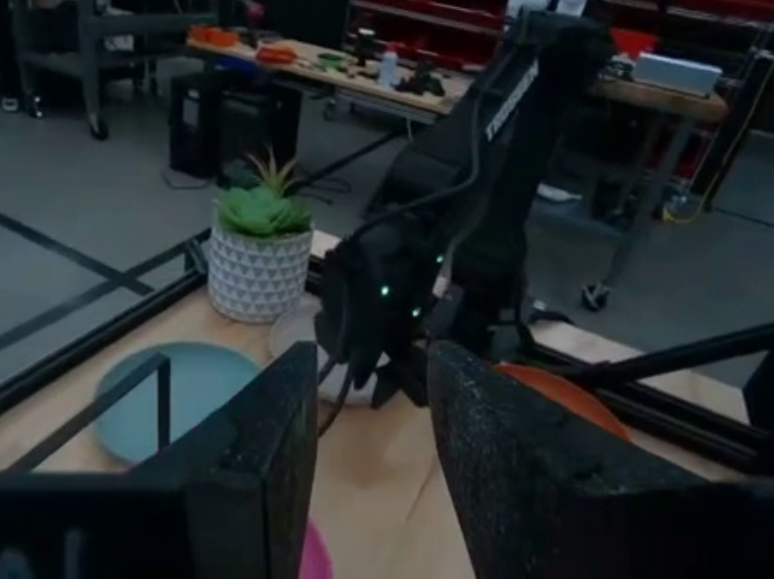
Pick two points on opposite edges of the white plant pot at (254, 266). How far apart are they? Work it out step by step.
True size ≈ 12.6 cm
Opposite edges: (210, 268), (305, 280)
Size in the image = √((305 − 210)² + (280 − 268)²) = 96 px
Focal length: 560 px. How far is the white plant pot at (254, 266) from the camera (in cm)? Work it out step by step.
Distance = focal length × true size / size in the image = 560 × 12.6 / 96 = 73.5 cm
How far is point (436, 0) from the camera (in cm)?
443.9
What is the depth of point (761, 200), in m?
4.403
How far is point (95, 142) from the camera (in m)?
3.716
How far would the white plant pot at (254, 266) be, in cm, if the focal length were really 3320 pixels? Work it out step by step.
Distance = focal length × true size / size in the image = 3320 × 12.6 / 96 = 435.8 cm
